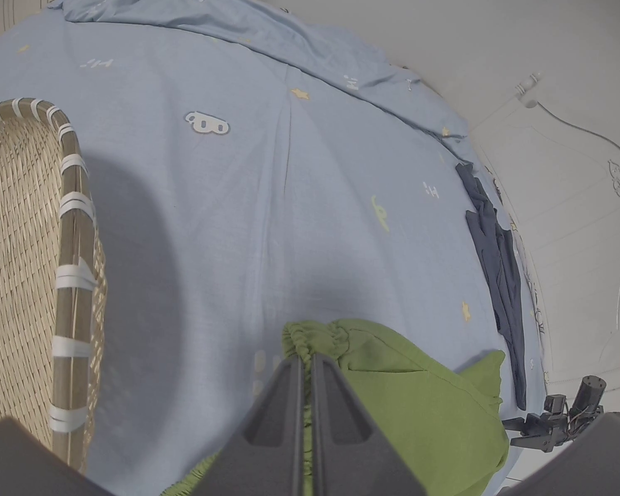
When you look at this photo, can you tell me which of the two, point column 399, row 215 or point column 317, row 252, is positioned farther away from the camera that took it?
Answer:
point column 399, row 215
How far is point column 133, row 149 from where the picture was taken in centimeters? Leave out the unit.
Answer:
15.4
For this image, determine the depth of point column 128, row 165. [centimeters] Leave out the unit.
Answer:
14.7
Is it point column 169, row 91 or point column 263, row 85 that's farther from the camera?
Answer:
point column 263, row 85
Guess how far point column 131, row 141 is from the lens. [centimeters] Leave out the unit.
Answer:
15.5
